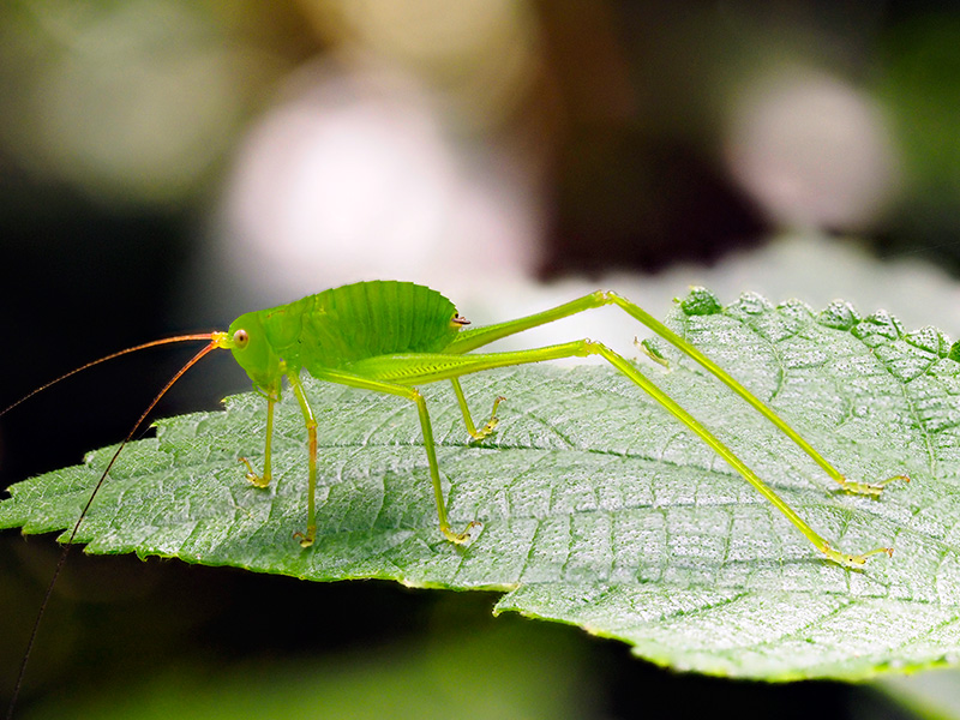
Is the point at x=785, y=535 more distant from the camera than 0.063 metres? (Y/N)
Answer: N.
What's the depth of the green katydid nymph at x=432, y=353 in this frame in metres? Number only.
Answer: 0.04
What's the distance from my viewpoint to the point at x=156, y=455 in metres? Number only.
Answer: 0.03
